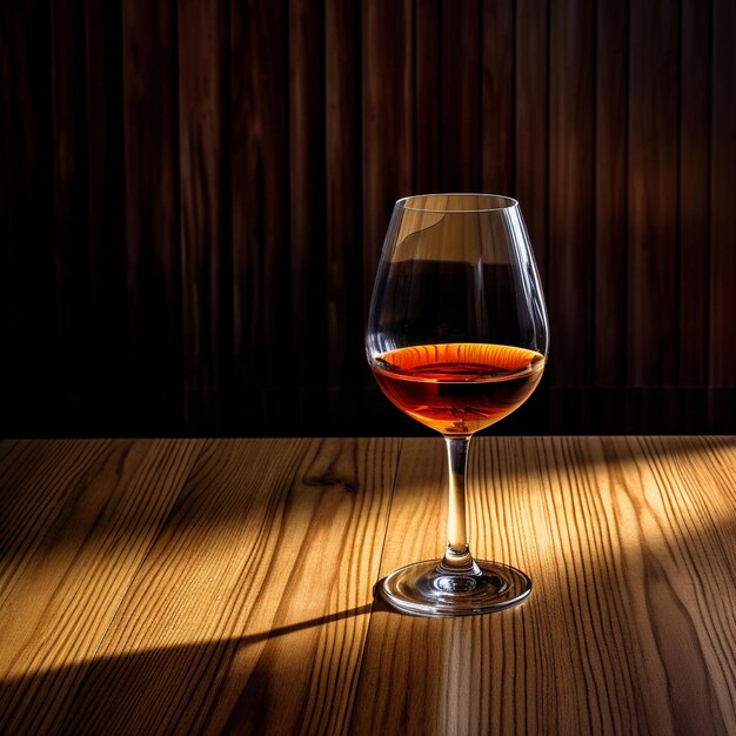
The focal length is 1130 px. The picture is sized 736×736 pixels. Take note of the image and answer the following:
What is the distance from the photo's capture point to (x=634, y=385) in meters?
2.43

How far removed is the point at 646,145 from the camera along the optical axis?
2.36 m

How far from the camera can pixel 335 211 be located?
2.38 m

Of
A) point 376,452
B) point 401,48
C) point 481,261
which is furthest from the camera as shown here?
point 401,48

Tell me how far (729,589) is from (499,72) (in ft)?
5.98

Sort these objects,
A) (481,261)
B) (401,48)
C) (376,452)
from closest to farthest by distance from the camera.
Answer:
(481,261)
(376,452)
(401,48)

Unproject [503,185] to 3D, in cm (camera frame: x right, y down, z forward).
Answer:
(28, -38, 237)

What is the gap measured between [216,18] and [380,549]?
71.6 inches

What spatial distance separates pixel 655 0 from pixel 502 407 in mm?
1900

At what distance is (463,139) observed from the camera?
7.72ft

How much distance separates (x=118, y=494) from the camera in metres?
0.85

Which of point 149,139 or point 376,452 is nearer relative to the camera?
point 376,452

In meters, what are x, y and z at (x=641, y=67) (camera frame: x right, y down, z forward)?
(0.56, -0.62, 2.34)

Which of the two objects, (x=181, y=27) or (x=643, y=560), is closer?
(x=643, y=560)

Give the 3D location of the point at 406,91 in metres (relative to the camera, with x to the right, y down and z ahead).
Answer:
(0.08, -0.57, 2.33)

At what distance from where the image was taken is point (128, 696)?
555 mm

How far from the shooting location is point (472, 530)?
2.56 feet

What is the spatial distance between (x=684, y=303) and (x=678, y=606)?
72.6 inches

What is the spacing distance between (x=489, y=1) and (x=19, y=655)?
6.52 ft

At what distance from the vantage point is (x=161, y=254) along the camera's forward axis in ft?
7.89

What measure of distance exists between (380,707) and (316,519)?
262mm

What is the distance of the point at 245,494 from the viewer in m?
0.85
